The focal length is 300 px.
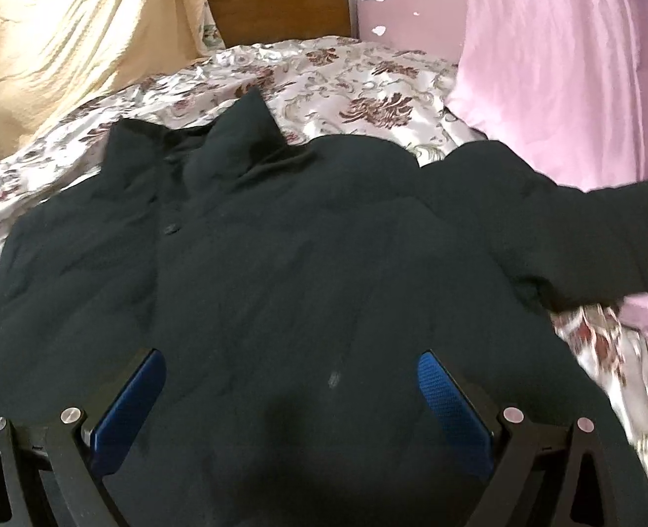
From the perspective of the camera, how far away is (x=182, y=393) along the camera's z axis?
16.1 centimetres

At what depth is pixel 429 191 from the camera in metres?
0.293

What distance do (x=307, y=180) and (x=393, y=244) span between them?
0.117 meters

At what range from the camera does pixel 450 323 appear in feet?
0.640

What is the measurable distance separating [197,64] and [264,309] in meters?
1.275

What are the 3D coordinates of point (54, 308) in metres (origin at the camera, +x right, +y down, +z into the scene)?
(-0.234, 0.040, 0.187)

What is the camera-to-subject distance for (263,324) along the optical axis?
19.9 centimetres

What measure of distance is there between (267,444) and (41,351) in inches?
7.94

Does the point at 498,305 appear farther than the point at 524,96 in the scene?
No

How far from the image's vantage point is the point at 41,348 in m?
0.161

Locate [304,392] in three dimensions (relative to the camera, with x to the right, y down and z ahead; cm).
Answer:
(-1.0, 7.6, 16.7)

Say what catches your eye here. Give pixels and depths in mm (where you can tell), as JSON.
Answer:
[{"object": "large dark green-black jacket", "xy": [277, 256], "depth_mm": 240}, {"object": "pink cloth", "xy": [568, 44]}, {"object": "yellow cloth", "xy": [65, 34]}, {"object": "wooden headboard", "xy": [279, 0]}, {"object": "floral bedspread", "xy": [346, 84], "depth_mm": 664}]

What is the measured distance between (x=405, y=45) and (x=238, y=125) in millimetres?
1188

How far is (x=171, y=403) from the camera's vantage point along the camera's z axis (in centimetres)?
15.5

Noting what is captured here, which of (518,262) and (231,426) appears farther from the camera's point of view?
(518,262)

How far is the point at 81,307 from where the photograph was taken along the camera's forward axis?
0.194m

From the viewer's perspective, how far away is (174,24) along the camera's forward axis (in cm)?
92.6

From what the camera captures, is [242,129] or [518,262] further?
[242,129]
